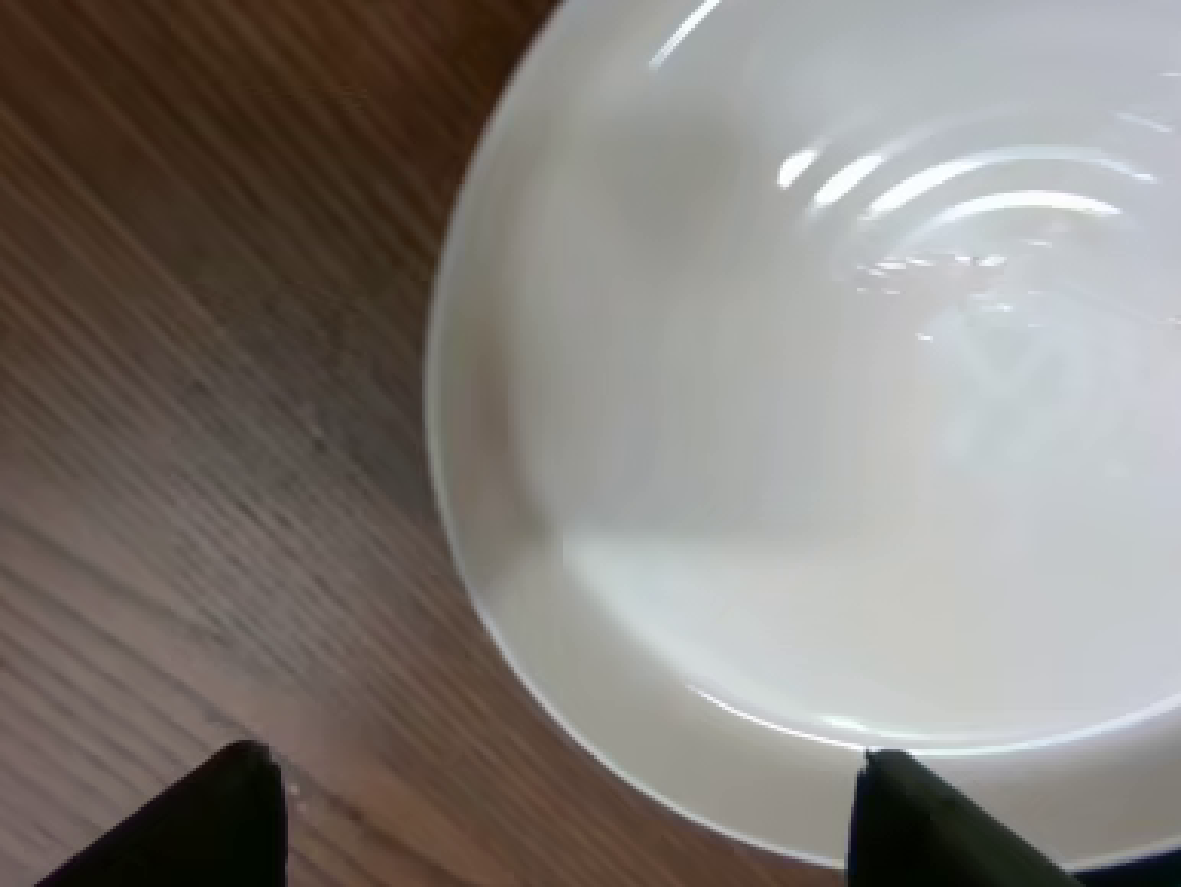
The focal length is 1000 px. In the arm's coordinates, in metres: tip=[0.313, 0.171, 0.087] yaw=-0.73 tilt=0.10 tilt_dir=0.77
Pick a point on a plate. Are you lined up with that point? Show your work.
Plate: at (992, 350)
Spot straight below the gripper: (557, 460)
Gap right in the picture: about 0.074 m
Gap up in the picture: about 0.022 m
Picture right, in the arm's axes = (cos(yaw), sin(yaw)) = (cos(-0.73), sin(-0.73)) = (0.745, -0.667)
Picture up, in the arm's axes = (-sin(yaw), cos(yaw)) = (0.667, 0.745)
Move = gap right * picture right + gap up * picture up = 0.074 * (0.745, -0.667) + 0.022 * (0.667, 0.745) = (0.070, -0.033) m
New position = tip + move = (0.313, 0.171) + (0.070, -0.033) = (0.383, 0.138) m
Length of the move = sqrt(0.070^2 + (-0.033)^2) = 0.077 m
Lined up (within 0.02 m)? 0.077 >= 0.02, so no
